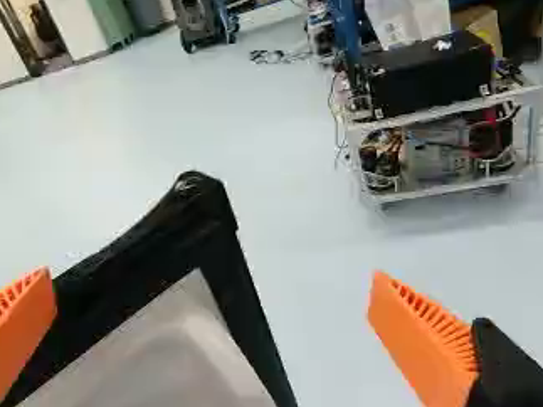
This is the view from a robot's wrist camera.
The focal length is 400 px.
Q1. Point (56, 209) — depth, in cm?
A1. 215.4 centimeters

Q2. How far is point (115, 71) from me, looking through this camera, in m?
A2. 5.173 meters

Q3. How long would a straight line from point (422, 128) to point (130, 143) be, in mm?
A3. 2023 millimeters

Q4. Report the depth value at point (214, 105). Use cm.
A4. 291.0 centimeters

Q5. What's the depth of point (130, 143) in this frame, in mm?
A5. 2705 millimeters

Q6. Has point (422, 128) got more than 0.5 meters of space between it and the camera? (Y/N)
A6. Y

